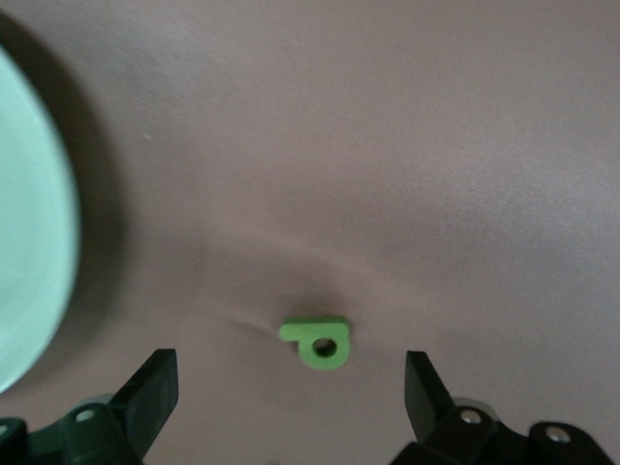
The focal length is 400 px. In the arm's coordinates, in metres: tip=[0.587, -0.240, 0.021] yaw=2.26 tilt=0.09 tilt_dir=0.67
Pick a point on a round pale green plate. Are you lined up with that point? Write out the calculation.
Round pale green plate: at (32, 215)
Where the gripper would land: (294, 345)
Error right in the picture: about -0.116 m
Error up in the picture: about 0.065 m
Picture right, in the arm's axes = (cos(yaw), sin(yaw)) = (cos(2.26), sin(2.26)) = (-0.636, 0.772)
Picture up, in the arm's axes = (-sin(yaw), cos(yaw)) = (-0.772, -0.636)
Move = error right * picture right + error up * picture up = -0.116 * (-0.636, 0.772) + 0.065 * (-0.772, -0.636) = (0.024, -0.131) m
Goal = tip + move = (0.587, -0.240) + (0.024, -0.131) = (0.611, -0.371) m
Distance to move = sqrt(0.024^2 + (-0.131)^2) = 0.133 m
Lined up (within 0.02 m)? 0.133 >= 0.02, so no
